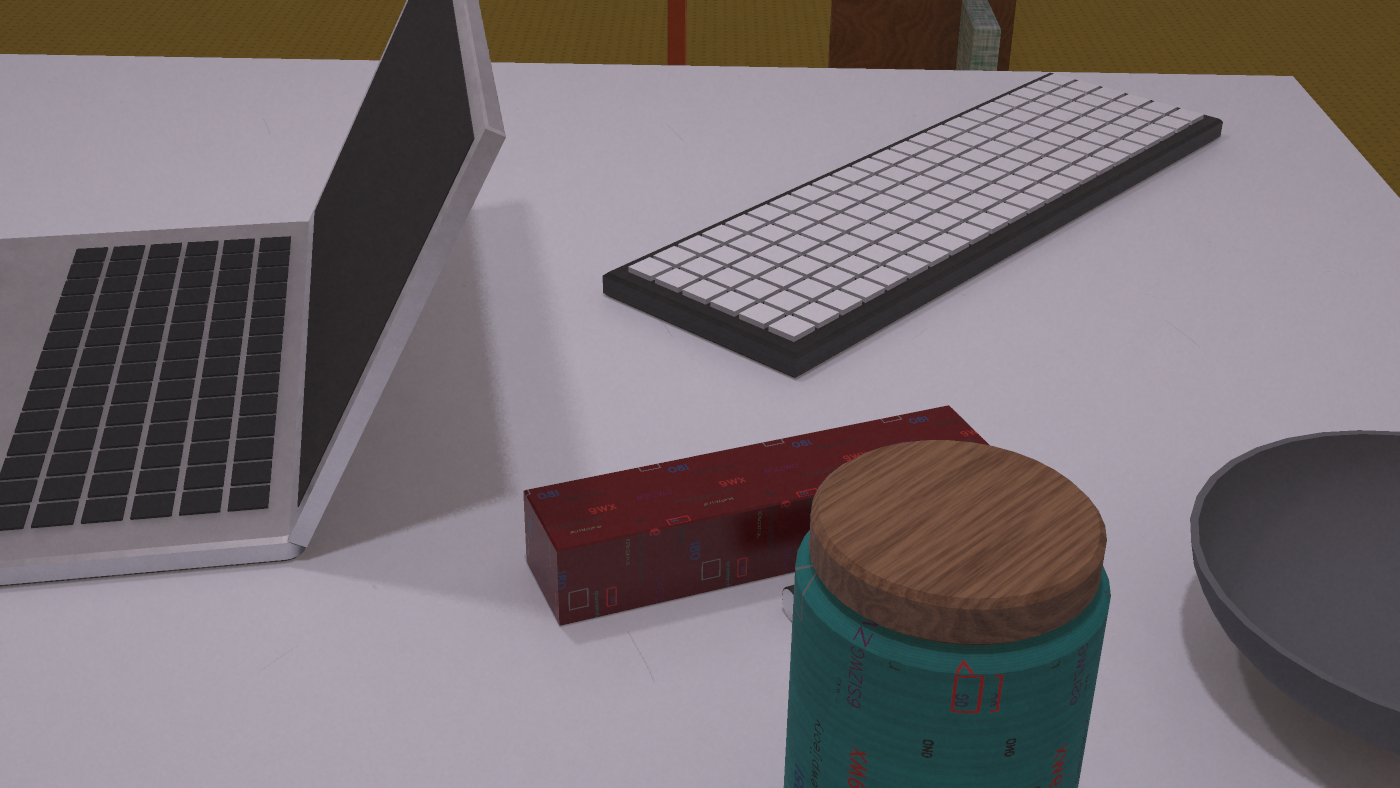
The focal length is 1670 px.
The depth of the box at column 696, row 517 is 25 inches.
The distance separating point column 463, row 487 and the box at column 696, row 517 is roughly 5 inches.
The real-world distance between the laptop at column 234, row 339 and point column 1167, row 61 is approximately 123 inches.
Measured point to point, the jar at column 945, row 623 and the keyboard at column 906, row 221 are 21 inches apart.
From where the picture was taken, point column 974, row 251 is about 35 inches away.
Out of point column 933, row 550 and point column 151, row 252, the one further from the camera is point column 151, row 252.
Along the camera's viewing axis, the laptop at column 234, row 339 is 31 inches out.
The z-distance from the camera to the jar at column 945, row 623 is 17 inches.
